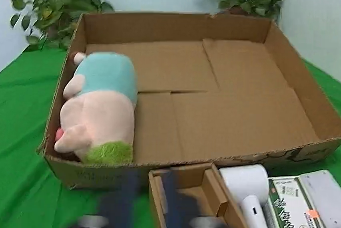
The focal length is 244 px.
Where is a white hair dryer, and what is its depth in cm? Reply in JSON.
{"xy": [246, 183], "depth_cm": 23.0}
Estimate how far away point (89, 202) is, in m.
0.267
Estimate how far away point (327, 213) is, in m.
0.198
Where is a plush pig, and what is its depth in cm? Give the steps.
Location: (103, 108)
Endpoints: (62, 105), (135, 111)
Apparent size = sqrt((135 - 62)^2 + (111 - 105)^2) = 73 px
Physical size: about 8.5 cm
Distance = focal length * physical size / apparent size = 244 * 8.5 / 73 = 28.4 cm
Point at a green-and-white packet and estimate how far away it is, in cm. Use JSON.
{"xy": [296, 217], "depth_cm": 20.0}
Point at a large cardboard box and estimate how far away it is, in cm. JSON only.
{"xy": [298, 81], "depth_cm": 39.4}
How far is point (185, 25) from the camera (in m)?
0.489
